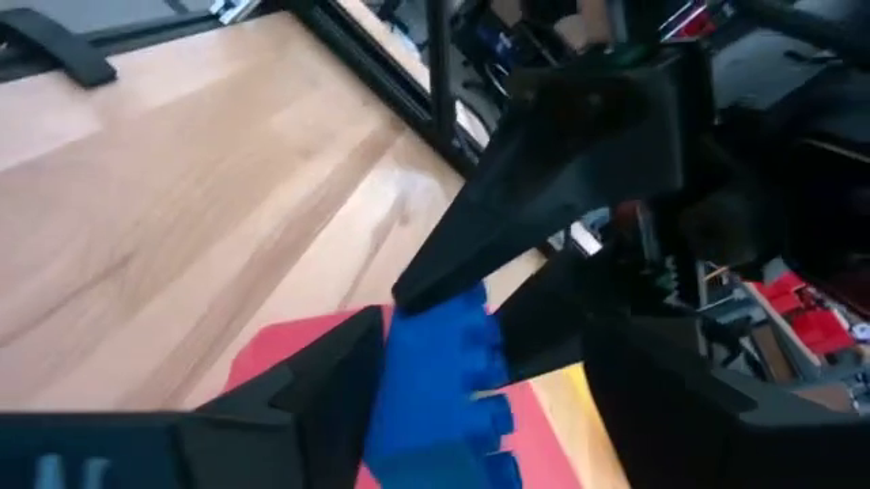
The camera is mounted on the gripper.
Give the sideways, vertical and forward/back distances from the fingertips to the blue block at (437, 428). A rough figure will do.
0 inches left, 0 inches down, 1 inch back.
